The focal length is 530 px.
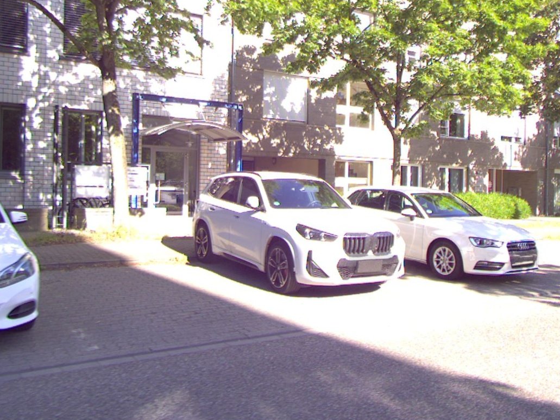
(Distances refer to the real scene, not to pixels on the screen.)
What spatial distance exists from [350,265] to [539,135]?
25985mm

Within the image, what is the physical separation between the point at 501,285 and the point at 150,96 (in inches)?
448

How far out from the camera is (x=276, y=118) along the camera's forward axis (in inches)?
787

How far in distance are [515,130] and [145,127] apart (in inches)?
814

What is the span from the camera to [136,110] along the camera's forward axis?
56.1 feet

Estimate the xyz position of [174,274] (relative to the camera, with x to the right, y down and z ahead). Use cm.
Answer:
(-163, 95, 825)

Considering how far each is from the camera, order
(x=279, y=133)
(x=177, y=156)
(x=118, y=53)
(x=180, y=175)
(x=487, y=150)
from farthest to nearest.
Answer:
(x=487, y=150) > (x=177, y=156) > (x=279, y=133) > (x=180, y=175) > (x=118, y=53)

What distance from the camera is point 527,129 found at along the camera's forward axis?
2846cm

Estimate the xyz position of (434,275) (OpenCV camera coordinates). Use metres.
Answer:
(2.48, 1.01, 8.79)

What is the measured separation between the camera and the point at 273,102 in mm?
20119

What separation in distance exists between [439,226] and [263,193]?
9.90 ft

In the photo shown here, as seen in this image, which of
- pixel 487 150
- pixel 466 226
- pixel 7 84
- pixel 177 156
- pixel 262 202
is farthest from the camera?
pixel 487 150

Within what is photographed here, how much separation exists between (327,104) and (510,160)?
39.3ft

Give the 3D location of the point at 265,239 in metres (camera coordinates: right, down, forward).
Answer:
(-0.21, 0.40, 7.49)

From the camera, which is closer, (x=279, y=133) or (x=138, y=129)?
(x=138, y=129)

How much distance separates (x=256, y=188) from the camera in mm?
8050

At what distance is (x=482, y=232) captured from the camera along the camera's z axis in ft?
27.9

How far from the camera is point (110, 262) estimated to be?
885 centimetres

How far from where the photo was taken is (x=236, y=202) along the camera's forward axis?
857 cm

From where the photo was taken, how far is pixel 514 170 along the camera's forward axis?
29.8 meters

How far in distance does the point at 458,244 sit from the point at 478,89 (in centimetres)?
896

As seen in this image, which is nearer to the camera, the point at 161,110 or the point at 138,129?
the point at 138,129

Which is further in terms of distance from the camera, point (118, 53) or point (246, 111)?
point (246, 111)
